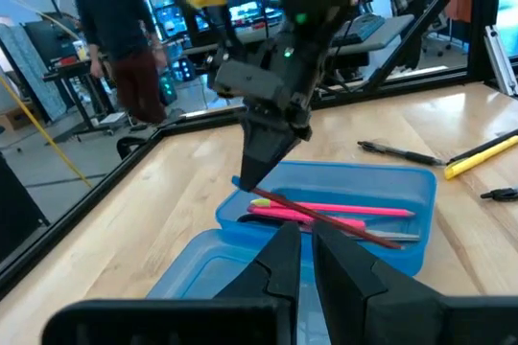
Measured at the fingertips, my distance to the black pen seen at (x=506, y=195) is 32.0 centimeters.
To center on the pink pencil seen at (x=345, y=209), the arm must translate right.
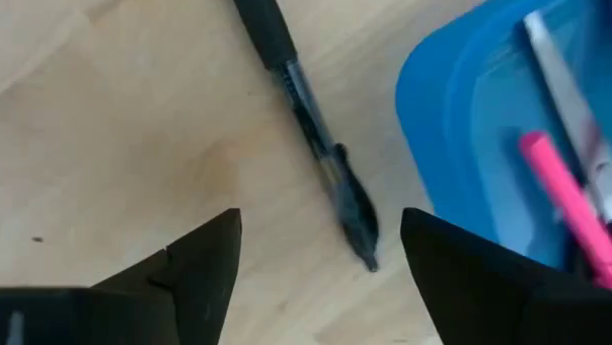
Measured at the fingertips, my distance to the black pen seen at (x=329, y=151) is 2.3 centimeters.
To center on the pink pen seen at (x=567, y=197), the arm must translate right.
